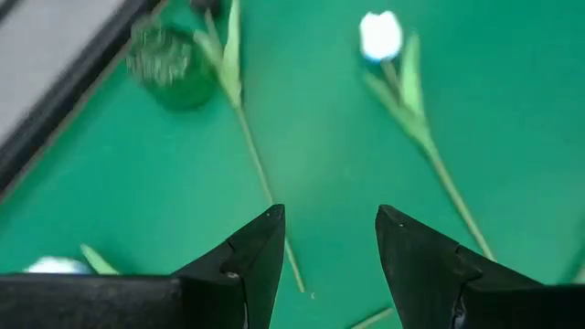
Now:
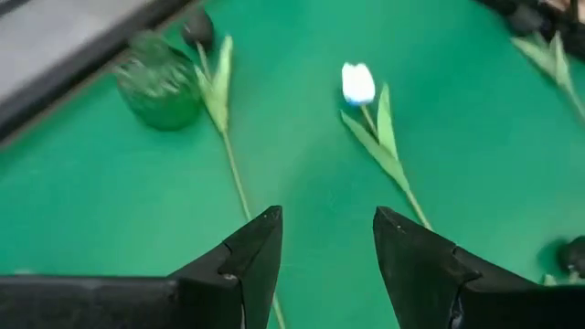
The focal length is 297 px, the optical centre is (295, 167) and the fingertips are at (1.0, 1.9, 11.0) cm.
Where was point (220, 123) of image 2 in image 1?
[233, 99]
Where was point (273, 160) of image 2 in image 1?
[290, 132]
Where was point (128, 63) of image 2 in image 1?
[136, 51]
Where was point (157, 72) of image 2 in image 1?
[163, 59]
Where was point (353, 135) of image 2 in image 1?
[374, 97]
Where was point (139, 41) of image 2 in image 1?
[135, 34]
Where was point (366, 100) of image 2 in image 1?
[387, 57]
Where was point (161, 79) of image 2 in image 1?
[168, 64]
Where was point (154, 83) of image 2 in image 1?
[160, 71]
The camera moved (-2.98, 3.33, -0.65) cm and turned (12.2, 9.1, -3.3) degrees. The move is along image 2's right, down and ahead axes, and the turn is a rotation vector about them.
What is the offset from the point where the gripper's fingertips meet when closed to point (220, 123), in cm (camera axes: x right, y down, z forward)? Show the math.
Match in image 1: (233, 99)
Lens distortion: small
With the camera's turn undone = (233, 99) rotated by (-12.2, -9.1, 3.3) degrees = (186, 157)
Disparity in x = 186 − 220 = -34 px
Pixels from centre = 186 − 295 = -109 px
Depth = (focal length × move right − pixels from centre × move ahead) ÷ disparity = (297 × (-2.98) − (-109) × (-0.65)) ÷ (-34) = (-885.06 − 70.85) ÷ (-34) = -955.91 ÷ (-34) = 28.1 cm
Right of the camera = (x − centre x) × depth ÷ focal length = (220 − 295) × 28.1 ÷ 297 = -7.1 cm
Down from the camera = (y − centre y) × depth ÷ focal length = (123 − 167) × 28.1 ÷ 297 = -4.2 cm
From the fingertips = (right, down, depth) − fingertips = (-7.1, -4.2, 28.1) − (1.0, 1.9, 11.0) = (-8.1, -6.1, 17.1) cm
Would the fingertips close on that exact spot? no
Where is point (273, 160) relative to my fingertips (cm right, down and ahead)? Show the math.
Match in image 1: (290, 132)
Lens distortion: small
With the camera's turn undone = (290, 132) rotated by (-12.2, -9.1, 3.3) degrees = (242, 194)
Disparity in y = 194 − 160 = 34 px
Pixels from centre = 194 − 167 = 27 px
Depth = (focal length × move down − pixels from centre × move ahead) ÷ disparity = (297 × 3.33 − 27 × (-0.65)) ÷ 34 = (989.01 − (-17.55)) ÷ 34 = 1006.56 ÷ 34 = 29.6 cm
Right of the camera = (x − centre x) × depth ÷ focal length = (273 − 295) × 29.6 ÷ 297 = -2.2 cm
Down from the camera = (y − centre y) × depth ÷ focal length = (160 − 167) × 29.6 ÷ 297 = -0.7 cm
From the fingertips = (right, down, depth) − fingertips = (-2.2, -0.7, 29.6) − (1.0, 1.9, 11.0) = (-3.2, -2.6, 18.6) cm
Would the fingertips close on that exact spot? no
